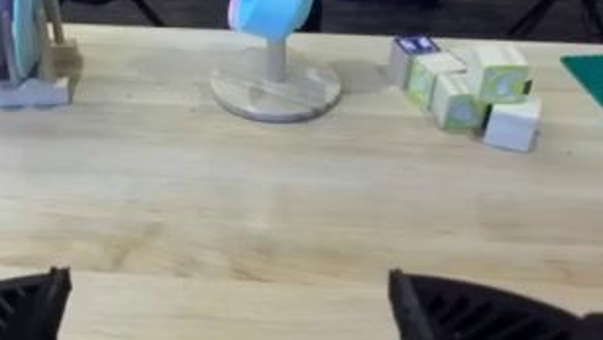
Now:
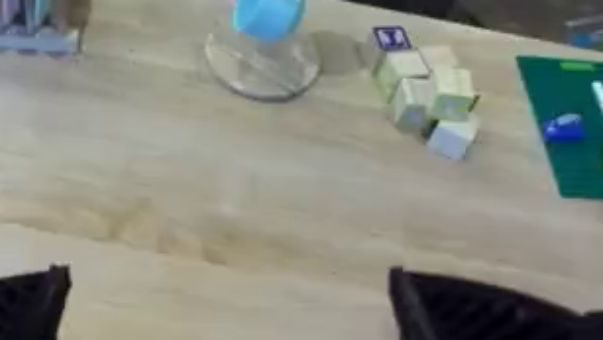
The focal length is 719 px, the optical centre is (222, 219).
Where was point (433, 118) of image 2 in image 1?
[485, 105]
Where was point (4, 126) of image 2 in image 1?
out of view
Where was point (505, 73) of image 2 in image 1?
[553, 73]
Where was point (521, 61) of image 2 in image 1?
[568, 62]
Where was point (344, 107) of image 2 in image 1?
[377, 118]
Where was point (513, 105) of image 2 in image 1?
[572, 97]
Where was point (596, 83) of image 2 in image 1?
out of view
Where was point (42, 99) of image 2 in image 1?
[29, 145]
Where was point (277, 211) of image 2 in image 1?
[318, 221]
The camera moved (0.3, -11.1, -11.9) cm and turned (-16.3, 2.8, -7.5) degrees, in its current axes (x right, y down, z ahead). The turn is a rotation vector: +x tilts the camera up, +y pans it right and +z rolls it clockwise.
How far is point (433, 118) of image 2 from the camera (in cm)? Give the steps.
Same point in image 1: (485, 105)
Lens distortion: small
With the camera's turn undone = (485, 105) rotated by (16.3, -2.8, 7.5) degrees = (493, -79)
Shift in y = -79 - 118 = -197 px
Pixels from centre = -79 - 219 = -298 px
Depth = (focal length * move down - pixels from centre * move ahead) / shift = (719 * (-11.1) - (-298) * (-11.9)) / (-197) = (-7980.9 - 3546.2) / (-197) = -11527.1 / (-197) = 58.5 cm
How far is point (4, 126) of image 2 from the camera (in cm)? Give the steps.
Same point in image 1: out of view, so can't triangulate
Depth: about 55.8 cm
